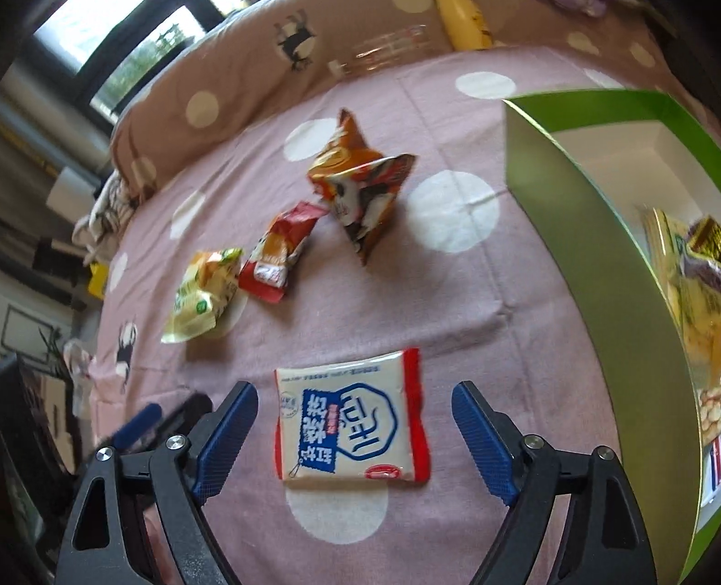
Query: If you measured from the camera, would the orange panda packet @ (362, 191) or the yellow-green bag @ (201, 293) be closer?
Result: orange panda packet
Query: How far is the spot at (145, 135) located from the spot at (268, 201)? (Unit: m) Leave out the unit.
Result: 0.411
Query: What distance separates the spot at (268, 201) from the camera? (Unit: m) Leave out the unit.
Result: 0.258
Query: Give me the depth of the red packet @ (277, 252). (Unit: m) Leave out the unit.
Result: 0.201
